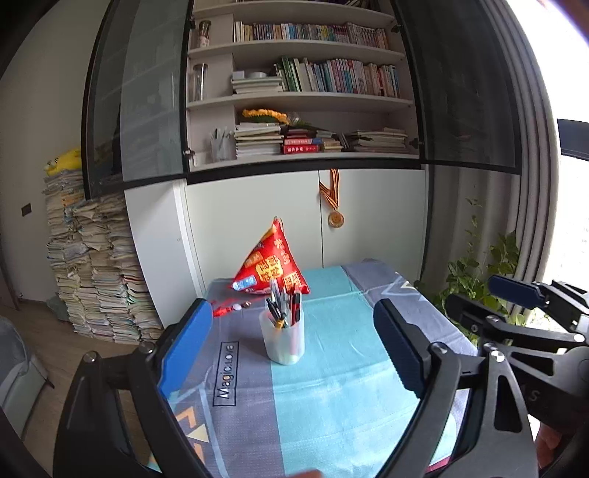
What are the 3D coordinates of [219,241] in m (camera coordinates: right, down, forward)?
(-0.300, 0.007, 0.856)

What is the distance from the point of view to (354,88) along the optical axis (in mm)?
870

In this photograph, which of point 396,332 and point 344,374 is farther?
point 344,374

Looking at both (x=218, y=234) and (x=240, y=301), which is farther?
(x=218, y=234)

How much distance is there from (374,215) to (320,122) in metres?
0.556

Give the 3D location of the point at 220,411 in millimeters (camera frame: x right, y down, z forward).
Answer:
(-116, 264, 259)

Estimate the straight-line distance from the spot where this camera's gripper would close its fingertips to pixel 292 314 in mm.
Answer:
233

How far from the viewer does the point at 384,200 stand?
2.956 ft

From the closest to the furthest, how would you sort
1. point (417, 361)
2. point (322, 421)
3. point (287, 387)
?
point (417, 361)
point (322, 421)
point (287, 387)

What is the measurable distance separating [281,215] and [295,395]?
0.662m

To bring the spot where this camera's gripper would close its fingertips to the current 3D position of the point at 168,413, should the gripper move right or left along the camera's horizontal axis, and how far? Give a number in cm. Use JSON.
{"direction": "left", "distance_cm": 3.8}

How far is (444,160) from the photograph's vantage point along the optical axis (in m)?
0.748

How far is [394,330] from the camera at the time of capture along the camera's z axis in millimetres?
87

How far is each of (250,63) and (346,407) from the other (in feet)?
4.195

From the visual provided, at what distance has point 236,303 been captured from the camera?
557mm

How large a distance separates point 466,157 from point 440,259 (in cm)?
51.2

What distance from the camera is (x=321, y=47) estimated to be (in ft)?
2.381

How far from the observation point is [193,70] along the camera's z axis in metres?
0.673

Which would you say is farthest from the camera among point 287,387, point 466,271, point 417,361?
point 466,271

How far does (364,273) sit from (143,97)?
100.0 cm

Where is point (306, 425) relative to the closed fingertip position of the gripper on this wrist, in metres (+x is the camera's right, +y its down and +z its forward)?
(0.016, 0.229, 0.110)

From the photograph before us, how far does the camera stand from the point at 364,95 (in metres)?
0.783

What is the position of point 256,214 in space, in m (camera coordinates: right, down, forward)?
(-0.149, -0.098, 0.845)

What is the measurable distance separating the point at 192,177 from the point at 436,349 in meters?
0.898

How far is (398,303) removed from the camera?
502 mm

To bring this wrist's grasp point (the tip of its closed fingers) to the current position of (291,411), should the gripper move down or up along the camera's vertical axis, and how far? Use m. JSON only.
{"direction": "down", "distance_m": 0.221}

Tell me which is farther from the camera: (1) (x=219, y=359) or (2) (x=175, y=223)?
(2) (x=175, y=223)
